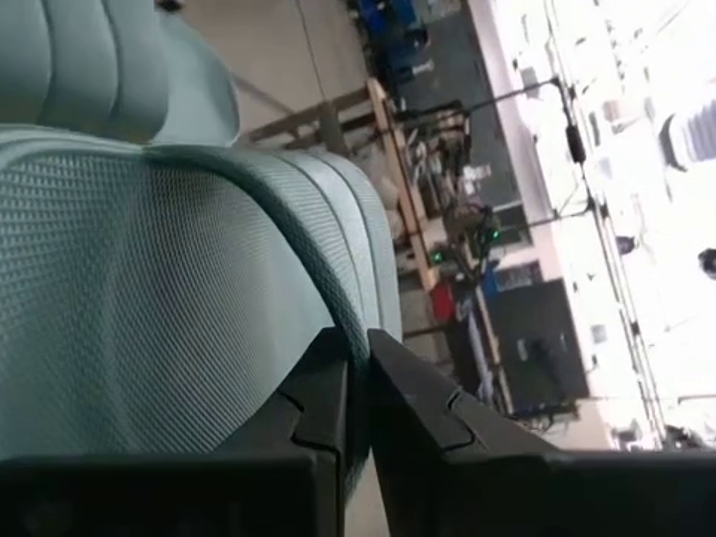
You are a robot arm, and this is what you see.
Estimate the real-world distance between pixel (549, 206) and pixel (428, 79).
~1.66 m

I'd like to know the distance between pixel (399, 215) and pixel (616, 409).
They're about 2.61 m apart.

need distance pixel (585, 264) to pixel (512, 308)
Roughly 1.55 m.

